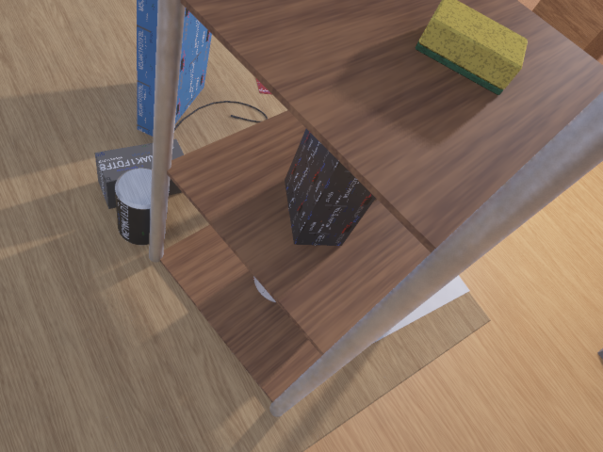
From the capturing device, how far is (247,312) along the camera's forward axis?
2.299 ft

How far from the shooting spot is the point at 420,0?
18.70 inches

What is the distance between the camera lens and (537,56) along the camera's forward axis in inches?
19.01

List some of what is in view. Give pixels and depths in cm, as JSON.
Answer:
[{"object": "sponge", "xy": [473, 45], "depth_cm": 39.2}, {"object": "can", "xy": [134, 205], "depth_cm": 62.8}]

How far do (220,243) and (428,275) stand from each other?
0.51 m

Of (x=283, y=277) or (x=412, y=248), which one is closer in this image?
(x=283, y=277)

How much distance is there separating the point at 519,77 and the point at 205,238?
1.684 feet

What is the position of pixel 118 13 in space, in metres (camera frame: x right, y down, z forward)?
(-0.411, -0.476, 1.004)

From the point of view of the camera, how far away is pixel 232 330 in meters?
0.68

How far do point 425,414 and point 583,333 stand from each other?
84.2 cm

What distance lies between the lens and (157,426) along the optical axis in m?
0.59

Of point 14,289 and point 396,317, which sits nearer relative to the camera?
point 396,317

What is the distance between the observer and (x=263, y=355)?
671mm

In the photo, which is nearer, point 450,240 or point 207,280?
point 450,240

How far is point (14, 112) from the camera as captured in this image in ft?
2.57

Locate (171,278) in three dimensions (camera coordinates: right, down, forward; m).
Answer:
(-0.203, 0.082, 0.702)

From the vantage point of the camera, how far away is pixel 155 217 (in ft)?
1.99

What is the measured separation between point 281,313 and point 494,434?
110.5 cm
